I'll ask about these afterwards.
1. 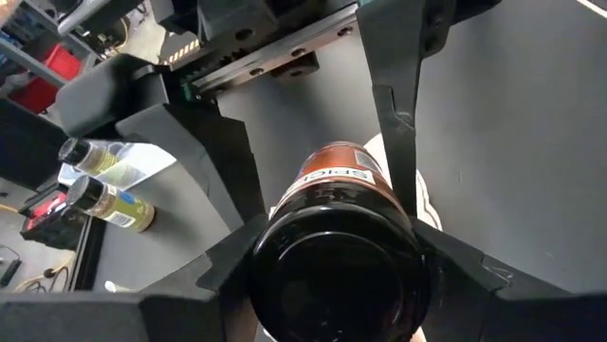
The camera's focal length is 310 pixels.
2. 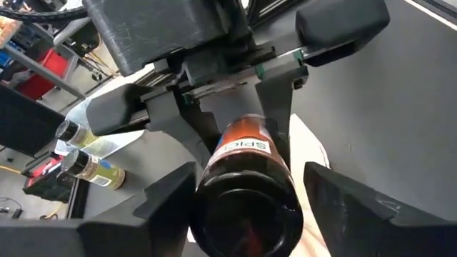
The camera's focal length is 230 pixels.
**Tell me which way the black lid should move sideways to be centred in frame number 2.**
right

